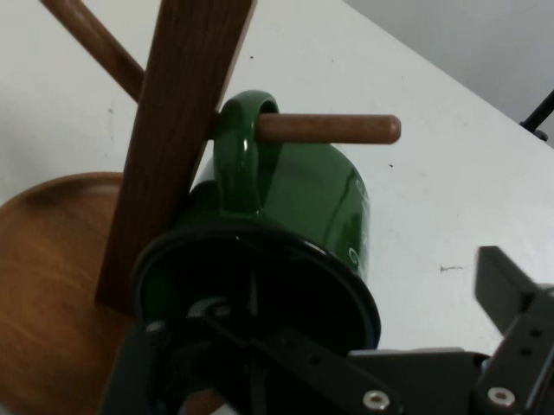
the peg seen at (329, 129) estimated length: 4.5 centimetres
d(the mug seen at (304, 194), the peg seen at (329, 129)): 3.0 centimetres
